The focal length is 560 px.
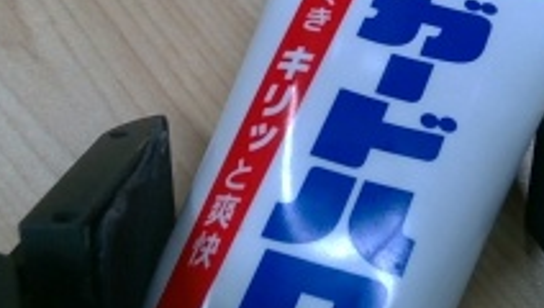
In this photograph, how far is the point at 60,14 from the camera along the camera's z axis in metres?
0.115

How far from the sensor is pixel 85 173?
0.072 meters

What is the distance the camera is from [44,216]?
6.3cm

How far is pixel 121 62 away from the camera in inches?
4.45

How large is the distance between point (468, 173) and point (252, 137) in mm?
33

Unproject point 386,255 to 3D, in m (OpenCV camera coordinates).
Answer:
(0.016, 0.014, 0.078)

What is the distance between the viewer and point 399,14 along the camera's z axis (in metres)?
0.088

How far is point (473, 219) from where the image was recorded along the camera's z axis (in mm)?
83

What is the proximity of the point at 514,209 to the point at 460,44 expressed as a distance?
0.037 metres

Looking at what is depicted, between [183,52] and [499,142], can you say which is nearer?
[499,142]

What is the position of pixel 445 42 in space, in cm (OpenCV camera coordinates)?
(2.8, -1.8, 8.7)

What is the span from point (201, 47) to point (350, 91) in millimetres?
40

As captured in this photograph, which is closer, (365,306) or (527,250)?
(365,306)

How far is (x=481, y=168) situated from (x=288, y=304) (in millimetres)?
35

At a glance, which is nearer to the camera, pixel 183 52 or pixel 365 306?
pixel 365 306

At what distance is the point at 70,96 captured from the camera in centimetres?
11.3

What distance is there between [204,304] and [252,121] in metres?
0.027

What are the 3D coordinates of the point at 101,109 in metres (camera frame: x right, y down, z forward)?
(-0.033, -0.009, 0.112)

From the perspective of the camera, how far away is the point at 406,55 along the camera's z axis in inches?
3.38

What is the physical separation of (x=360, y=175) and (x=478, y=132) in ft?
0.067

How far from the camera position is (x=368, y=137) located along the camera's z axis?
0.082m
